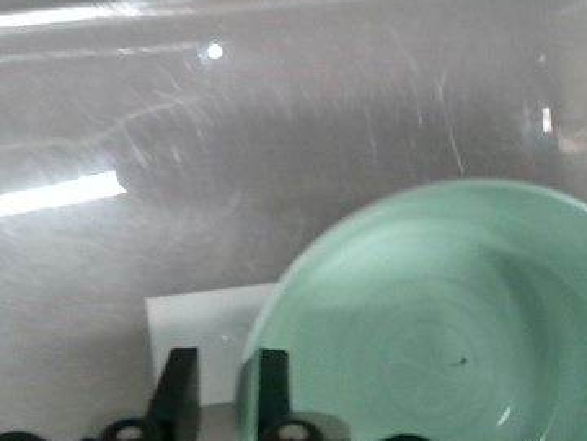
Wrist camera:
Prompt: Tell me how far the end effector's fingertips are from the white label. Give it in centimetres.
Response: ~3.8 cm

